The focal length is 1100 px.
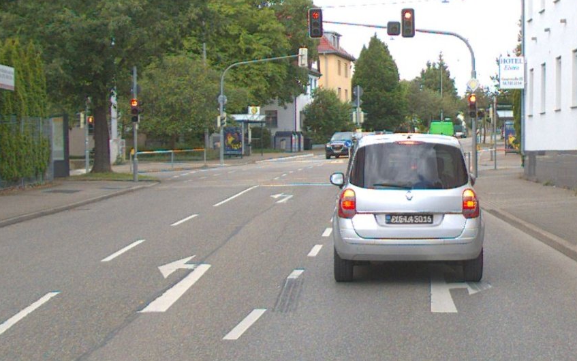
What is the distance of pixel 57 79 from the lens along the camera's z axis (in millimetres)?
42575

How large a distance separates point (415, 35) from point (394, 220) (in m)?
30.2

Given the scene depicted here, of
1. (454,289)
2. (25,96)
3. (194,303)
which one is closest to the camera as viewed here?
(194,303)

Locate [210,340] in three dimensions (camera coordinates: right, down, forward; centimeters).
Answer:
(-60, 118, 875)

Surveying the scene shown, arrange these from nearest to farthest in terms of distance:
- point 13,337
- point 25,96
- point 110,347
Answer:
point 110,347 → point 13,337 → point 25,96

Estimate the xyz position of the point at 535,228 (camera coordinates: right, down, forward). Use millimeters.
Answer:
(4027, 748, 17684)

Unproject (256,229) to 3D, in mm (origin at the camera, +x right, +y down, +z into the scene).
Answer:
(-536, 796, 19157)

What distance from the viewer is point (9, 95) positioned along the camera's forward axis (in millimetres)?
33746

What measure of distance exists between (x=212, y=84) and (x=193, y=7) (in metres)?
26.8

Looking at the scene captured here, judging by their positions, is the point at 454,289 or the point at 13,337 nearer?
the point at 13,337

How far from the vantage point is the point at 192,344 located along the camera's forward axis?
341 inches

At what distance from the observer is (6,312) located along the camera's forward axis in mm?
10842

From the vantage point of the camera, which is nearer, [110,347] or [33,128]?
[110,347]

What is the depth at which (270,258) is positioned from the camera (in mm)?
14581

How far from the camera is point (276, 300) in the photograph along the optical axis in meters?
10.9

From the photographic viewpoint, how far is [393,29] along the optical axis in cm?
4097

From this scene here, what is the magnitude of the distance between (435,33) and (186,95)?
101 feet

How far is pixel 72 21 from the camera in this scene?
40613 millimetres

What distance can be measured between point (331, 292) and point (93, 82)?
118 ft

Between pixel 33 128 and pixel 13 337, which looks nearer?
pixel 13 337

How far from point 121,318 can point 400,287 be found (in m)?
3.17

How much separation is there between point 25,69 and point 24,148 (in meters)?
2.94

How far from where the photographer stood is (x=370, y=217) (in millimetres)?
11426
